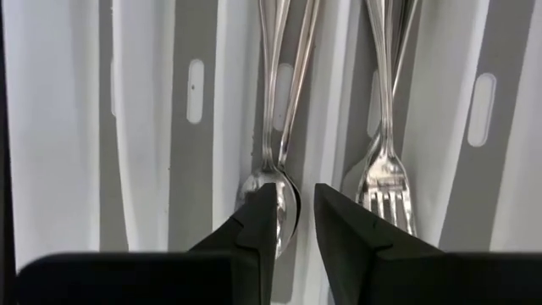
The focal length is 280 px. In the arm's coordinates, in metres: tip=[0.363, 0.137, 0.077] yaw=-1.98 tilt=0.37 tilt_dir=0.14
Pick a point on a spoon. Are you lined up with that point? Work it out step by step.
Spoon: at (266, 174)
Going straight down, the gripper lands at: (307, 175)
Error right in the image ≈ -0.024 m
Error up in the image ≈ 0.000 m
Image right, in the arm's axes = (cos(yaw), sin(yaw)) = (cos(-1.98), sin(-1.98)) = (-0.398, -0.917)
Image up, in the arm's axes = (-sin(yaw), cos(yaw)) = (0.917, -0.398)
Move = error right × image right + error up × image up = -0.024 × (-0.398, -0.917) + 0.000 × (0.917, -0.398) = (0.010, 0.022) m
Goal = tip + move = (0.363, 0.137) + (0.010, 0.022) = (0.373, 0.159) m
Distance to move = √(0.010² + 0.022²) = 0.024 m
Lined up (within 0.02 m)? 0.024 ≥ 0.02, so no
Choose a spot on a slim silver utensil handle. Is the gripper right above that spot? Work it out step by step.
Slim silver utensil handle: at (296, 79)
Going straight down, the gripper lands at: (307, 175)
Error right in the image ≈ -0.005 m
Error up in the image ≈ 0.060 m
Image right, in the arm's axes = (cos(yaw), sin(yaw)) = (cos(-1.98), sin(-1.98)) = (-0.398, -0.917)
Image up, in the arm's axes = (-sin(yaw), cos(yaw)) = (0.917, -0.398)
Move = error right × image right + error up × image up = -0.005 × (-0.398, -0.917) + 0.060 × (0.917, -0.398) = (0.057, -0.019) m
Goal = tip + move = (0.363, 0.137) + (0.057, -0.019) = (0.420, 0.118) m
Distance to move = √(0.057² + (-0.019)²) = 0.060 m
Lined up (within 0.02 m)? 0.060 ≥ 0.02, so no
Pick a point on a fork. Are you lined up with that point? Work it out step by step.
Fork: at (384, 186)
Going straight down, the gripper lands at: (307, 175)
Error right in the image ≈ 0.045 m
Error up in the image ≈ -0.003 m
Image right, in the arm's axes = (cos(yaw), sin(yaw)) = (cos(-1.98), sin(-1.98)) = (-0.398, -0.917)
Image up, in the arm's axes = (-sin(yaw), cos(yaw)) = (0.917, -0.398)
Move = error right × image right + error up × image up = 0.045 × (-0.398, -0.917) + (-0.003) × (0.917, -0.398) = (-0.021, -0.040) m
Goal = tip + move = (0.363, 0.137) + (-0.021, -0.040) = (0.342, 0.097) m
Distance to move = √((-0.021)² + (-0.040)²) = 0.045 m
Lined up (within 0.02 m)? 0.045 ≥ 0.02, so no
